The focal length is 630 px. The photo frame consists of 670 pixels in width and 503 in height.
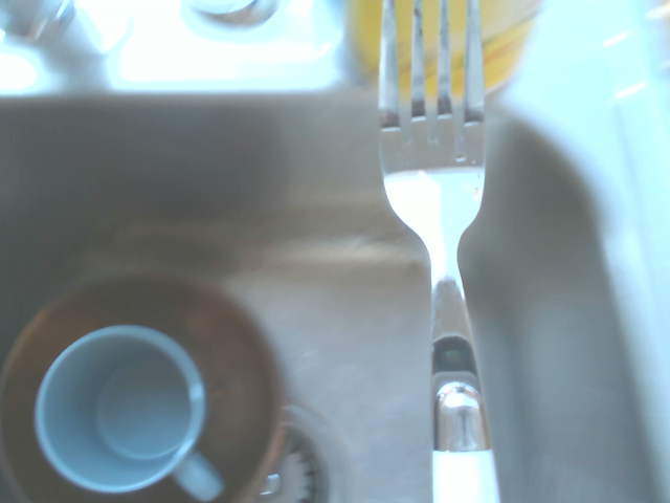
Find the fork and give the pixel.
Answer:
(445, 271)

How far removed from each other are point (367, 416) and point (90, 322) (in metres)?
0.197

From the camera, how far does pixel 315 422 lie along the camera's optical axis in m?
0.440

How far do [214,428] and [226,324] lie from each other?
6.8cm

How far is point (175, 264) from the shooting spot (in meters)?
0.467

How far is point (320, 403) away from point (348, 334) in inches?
2.03

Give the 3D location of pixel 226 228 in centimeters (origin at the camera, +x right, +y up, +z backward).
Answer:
(-8.1, 1.2, -47.1)

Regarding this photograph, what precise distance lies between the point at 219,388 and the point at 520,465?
0.208 m

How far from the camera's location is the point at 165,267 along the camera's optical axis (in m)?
0.466

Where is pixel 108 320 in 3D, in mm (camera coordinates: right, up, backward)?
(-151, -49, -423)

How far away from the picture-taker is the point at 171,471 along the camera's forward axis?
0.345 metres

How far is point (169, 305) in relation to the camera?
16.80 inches

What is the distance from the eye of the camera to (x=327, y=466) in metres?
0.433

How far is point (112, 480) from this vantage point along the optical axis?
358 millimetres

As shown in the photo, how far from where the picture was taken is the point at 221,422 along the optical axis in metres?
0.421
